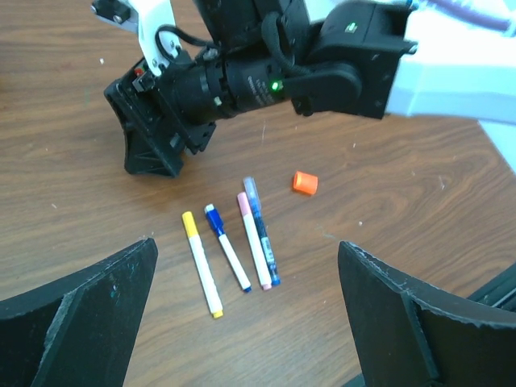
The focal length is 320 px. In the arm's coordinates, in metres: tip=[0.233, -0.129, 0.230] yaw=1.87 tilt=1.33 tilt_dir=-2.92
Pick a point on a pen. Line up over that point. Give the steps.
Pen: at (196, 245)
Going straight down, the gripper lands at: (189, 309)
Error right in the picture ≈ -0.001 m
Error up in the picture ≈ 0.068 m
Picture right, in the arm's axes = (cos(yaw), sin(yaw)) = (cos(1.87), sin(1.87)) = (-0.295, 0.956)
Picture up, in the arm's axes = (-sin(yaw), cos(yaw)) = (-0.956, -0.295)
Move = error right × picture right + error up × picture up = -0.001 × (-0.295, 0.956) + 0.068 × (-0.956, -0.295) = (-0.065, -0.021) m
New position = tip + move = (0.233, -0.129) + (-0.065, -0.021) = (0.168, -0.150) m
Distance to move = √((-0.065)² + (-0.021)²) = 0.068 m
Lined up already (within 0.02 m)? 0.068 ≥ 0.02, so no
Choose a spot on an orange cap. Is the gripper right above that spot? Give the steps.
Orange cap: at (305, 183)
Going straight down, the gripper lands at: (189, 309)
Error right in the picture ≈ 0.138 m
Error up in the picture ≈ 0.170 m
Picture right, in the arm's axes = (cos(yaw), sin(yaw)) = (cos(1.87), sin(1.87)) = (-0.295, 0.956)
Picture up, in the arm's axes = (-sin(yaw), cos(yaw)) = (-0.956, -0.295)
Move = error right × picture right + error up × picture up = 0.138 × (-0.295, 0.956) + 0.170 × (-0.956, -0.295) = (-0.203, 0.082) m
New position = tip + move = (0.233, -0.129) + (-0.203, 0.082) = (0.030, -0.047) m
Distance to move = √((-0.203)² + 0.082²) = 0.219 m
Lined up (within 0.02 m)? 0.219 ≥ 0.02, so no
